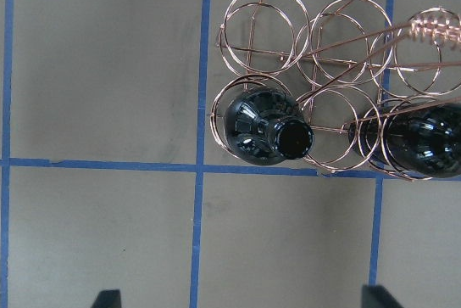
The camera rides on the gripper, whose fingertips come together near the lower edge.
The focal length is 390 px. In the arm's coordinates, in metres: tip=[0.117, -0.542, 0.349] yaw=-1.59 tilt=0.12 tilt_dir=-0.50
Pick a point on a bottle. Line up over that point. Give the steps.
Bottle: pixel (267, 130)
Spot straight below the gripper: (206, 198)
Gap right in the picture ≈ 0.036 m
Gap up in the picture ≈ 0.073 m
Picture right, in the arm's axes = (cos(yaw), sin(yaw)) = (cos(-1.59), sin(-1.59)) = (-0.019, -1.000)
Picture up, in the arm's axes = (-sin(yaw), cos(yaw)) = (1.000, -0.019)
Move = gap right × picture right + gap up × picture up = 0.036 × (-0.019, -1.000) + 0.073 × (1.000, -0.019) = (0.072, -0.037) m
Goal = tip + move = (0.117, -0.542) + (0.072, -0.037) = (0.189, -0.579) m
Distance to move = √(0.072² + (-0.037)²) = 0.081 m
Already lined up (within 0.02 m)? 0.081 ≥ 0.02, so no
